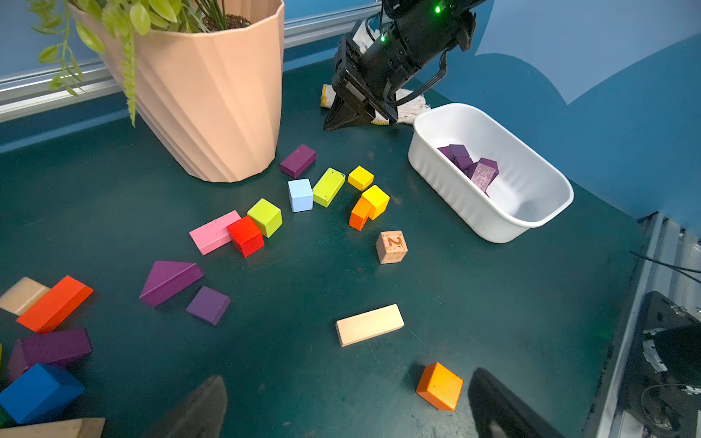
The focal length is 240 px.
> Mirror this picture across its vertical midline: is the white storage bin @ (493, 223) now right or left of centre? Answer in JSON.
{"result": "left"}
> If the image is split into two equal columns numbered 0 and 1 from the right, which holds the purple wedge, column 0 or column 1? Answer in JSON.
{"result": "column 1"}
